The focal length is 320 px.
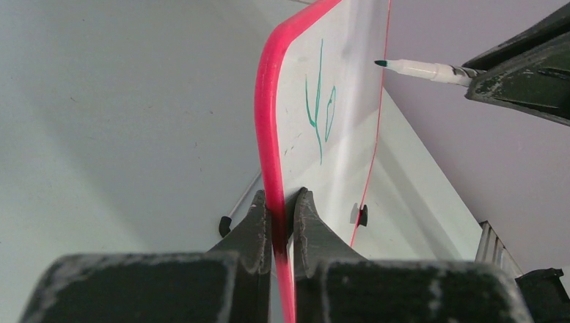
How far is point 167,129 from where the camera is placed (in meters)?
0.34

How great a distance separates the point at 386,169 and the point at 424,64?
446mm

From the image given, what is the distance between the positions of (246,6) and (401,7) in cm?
43.4

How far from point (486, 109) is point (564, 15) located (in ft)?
2.20

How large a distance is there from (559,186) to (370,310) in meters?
0.92

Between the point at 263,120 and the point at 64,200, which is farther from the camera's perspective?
the point at 64,200

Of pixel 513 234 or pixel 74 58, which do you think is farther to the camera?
pixel 513 234

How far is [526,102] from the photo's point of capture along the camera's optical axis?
184mm

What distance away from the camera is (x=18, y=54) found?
0.909 ft

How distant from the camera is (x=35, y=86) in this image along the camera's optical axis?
0.893 ft

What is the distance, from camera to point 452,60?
0.76 meters

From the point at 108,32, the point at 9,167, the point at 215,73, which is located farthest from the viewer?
the point at 215,73

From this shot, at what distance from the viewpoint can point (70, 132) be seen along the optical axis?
0.27 m

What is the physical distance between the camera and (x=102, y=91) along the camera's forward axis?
31.0 cm

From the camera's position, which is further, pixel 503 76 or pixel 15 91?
pixel 15 91

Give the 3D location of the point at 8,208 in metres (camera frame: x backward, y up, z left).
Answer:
(-0.219, -0.033, 0.191)

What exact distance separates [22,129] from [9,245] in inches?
3.66

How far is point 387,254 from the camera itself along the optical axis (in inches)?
18.53

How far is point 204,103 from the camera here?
388mm

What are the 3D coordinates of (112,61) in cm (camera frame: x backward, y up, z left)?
(-33.5, 10.7, 18.4)

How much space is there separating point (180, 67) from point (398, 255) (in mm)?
415

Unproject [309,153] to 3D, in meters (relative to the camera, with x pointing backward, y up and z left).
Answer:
(-0.148, 0.004, -0.012)

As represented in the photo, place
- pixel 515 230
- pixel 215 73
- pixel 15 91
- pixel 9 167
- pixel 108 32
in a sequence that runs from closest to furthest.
pixel 9 167 → pixel 15 91 → pixel 108 32 → pixel 215 73 → pixel 515 230
